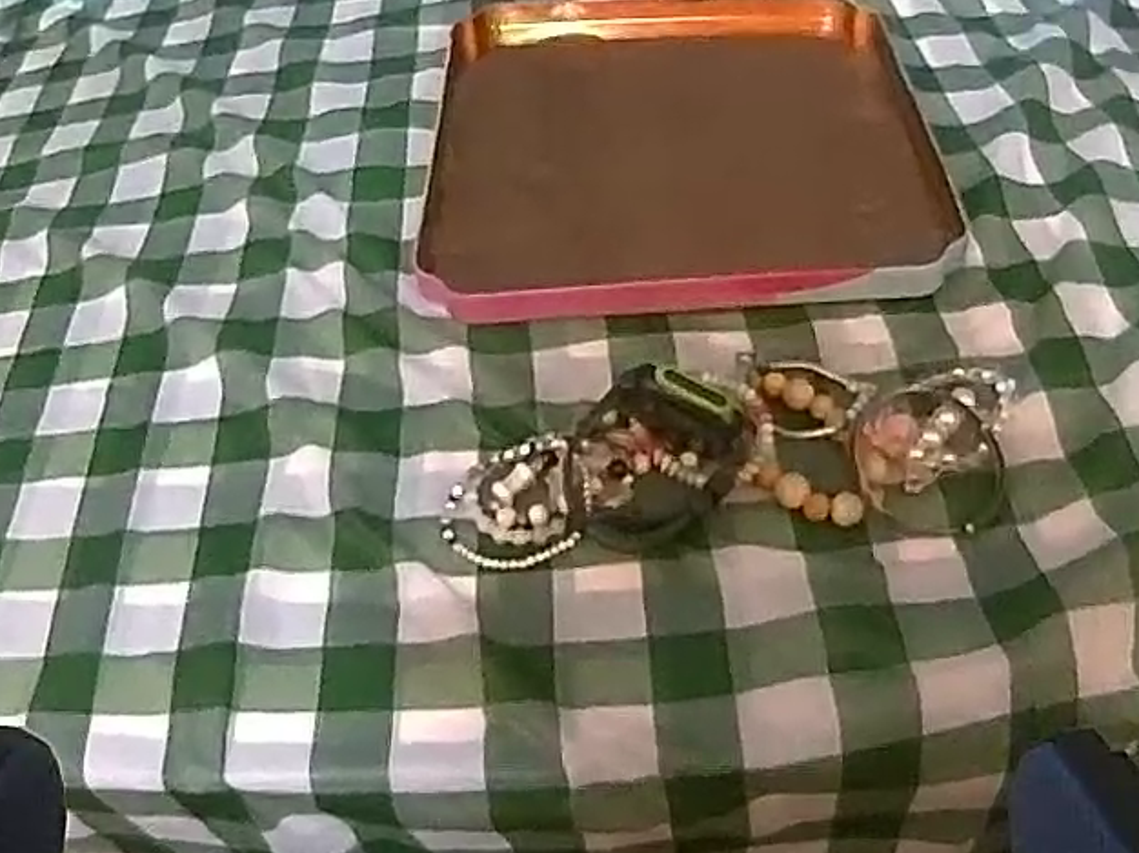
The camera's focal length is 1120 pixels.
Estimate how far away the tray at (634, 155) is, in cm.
59.3
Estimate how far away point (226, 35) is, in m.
0.693
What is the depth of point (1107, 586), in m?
0.356
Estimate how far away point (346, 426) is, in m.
0.457
